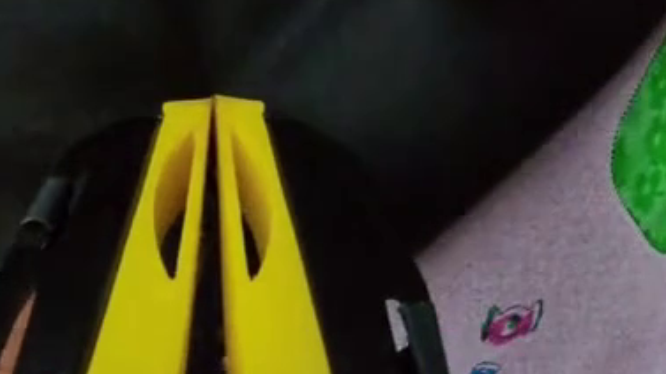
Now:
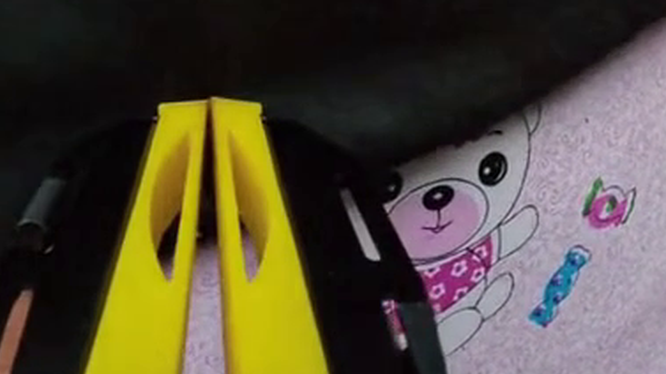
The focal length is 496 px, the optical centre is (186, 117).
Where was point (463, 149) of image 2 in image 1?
hidden
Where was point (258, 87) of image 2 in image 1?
hidden
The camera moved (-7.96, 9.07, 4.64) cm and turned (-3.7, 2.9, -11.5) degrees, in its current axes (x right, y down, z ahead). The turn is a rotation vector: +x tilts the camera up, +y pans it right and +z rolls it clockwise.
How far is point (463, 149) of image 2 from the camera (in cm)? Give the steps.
Same point in image 1: hidden, so can't triangulate
Depth ≈ 20.6 cm
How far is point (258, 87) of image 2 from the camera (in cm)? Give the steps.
Same point in image 1: hidden, so can't triangulate
Depth ≈ 17.2 cm
